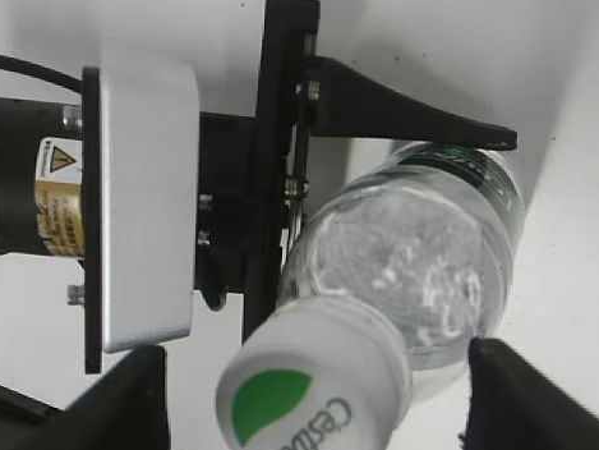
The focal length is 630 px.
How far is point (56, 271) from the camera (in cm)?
35.2
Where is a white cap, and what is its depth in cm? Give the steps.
Position in the image: (313, 396)
Opposite edges: (237, 354), (389, 432)
Size in pixels = √((389 − 237)² + (432 − 354)²) = 171 px
Actual size ≈ 2.9 cm
Distance from the camera = focal length × actual size ÷ size in pixels = 630 × 2.9 ÷ 171 = 10.7 cm
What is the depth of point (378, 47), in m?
0.251
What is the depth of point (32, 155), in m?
0.206
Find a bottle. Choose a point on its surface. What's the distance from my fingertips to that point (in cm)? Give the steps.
Where the fingertips would meet: pixel (317, 393), depth ≈ 12.1 cm
Bottle: pixel (395, 275), depth ≈ 14.5 cm
Forward = object depth − fingertip depth = 14.5 − 12.1 = 2.4 cm
Right of the fingertips ≈ 1.8 cm
Down from the fingertips ≈ -2.2 cm
Total distance = √(forward² + right² + down²) = √(2.4² + 1.8² + (-2.2)²) = 3.7 cm
